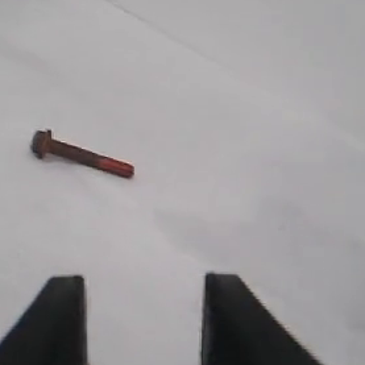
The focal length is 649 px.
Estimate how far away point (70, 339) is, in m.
0.097
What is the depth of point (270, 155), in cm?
57.6
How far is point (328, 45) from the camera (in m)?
0.705
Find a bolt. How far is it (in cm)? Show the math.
Pixel: (81, 154)
Endpoints: (32, 141), (132, 164)
Size in the image = sqrt((132 - 32)^2 + (164 - 141)^2) = 103 px
Physical size ≈ 7.1 cm
Distance from the camera = focal length * physical size / size in the image = 649 * 7.1 / 103 = 44.7 cm
